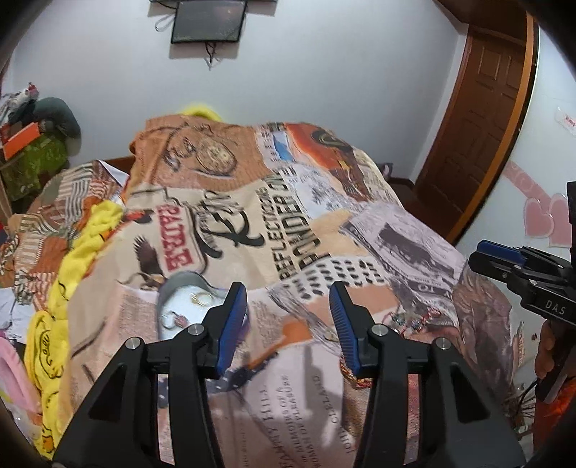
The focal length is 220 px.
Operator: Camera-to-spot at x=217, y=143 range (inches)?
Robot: Roughly 23.6 inches
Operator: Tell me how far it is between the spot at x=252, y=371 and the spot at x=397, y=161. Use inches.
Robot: Roughly 87.5 inches
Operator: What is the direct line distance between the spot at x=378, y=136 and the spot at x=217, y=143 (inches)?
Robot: Roughly 61.3 inches
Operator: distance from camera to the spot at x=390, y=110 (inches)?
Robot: Roughly 59.0 inches
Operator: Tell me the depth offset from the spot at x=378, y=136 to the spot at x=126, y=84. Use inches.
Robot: Roughly -32.7 inches
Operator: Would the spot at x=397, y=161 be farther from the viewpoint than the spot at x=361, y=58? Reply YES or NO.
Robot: YES
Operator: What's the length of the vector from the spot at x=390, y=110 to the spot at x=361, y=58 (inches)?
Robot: Roughly 20.9 inches
